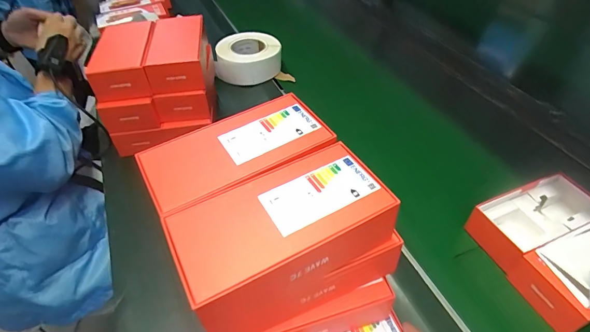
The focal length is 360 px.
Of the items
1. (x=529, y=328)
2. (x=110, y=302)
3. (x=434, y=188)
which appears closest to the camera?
(x=529, y=328)

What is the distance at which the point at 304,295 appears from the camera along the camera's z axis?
1.090 ft

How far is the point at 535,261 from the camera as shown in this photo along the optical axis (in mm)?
458

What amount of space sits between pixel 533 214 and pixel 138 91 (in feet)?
2.104

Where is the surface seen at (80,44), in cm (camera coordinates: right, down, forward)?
(-40.5, -22.8, 68.1)

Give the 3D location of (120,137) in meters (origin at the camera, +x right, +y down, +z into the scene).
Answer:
(-0.309, -0.051, 0.637)

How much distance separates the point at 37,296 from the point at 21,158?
27.6 cm

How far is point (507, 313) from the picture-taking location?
49.7 centimetres

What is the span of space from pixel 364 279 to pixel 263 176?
0.146m

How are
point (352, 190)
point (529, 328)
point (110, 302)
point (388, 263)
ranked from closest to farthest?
point (352, 190) → point (388, 263) → point (529, 328) → point (110, 302)

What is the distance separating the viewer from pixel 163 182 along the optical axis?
39.6 cm

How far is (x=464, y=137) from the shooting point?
1.213 metres

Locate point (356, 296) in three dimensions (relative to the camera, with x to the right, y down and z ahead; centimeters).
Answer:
(6.2, 13.1, 36.2)

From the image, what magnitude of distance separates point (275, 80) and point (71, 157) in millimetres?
449

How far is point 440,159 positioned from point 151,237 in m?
0.975

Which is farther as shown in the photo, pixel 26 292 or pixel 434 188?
pixel 434 188

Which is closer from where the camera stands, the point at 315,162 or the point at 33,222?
the point at 315,162

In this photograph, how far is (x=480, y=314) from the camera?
51.1 centimetres

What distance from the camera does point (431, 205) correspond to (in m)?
1.183

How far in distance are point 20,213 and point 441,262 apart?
68.6cm

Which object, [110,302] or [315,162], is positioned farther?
[110,302]

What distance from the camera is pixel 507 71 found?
2.348 m

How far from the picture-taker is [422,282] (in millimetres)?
458
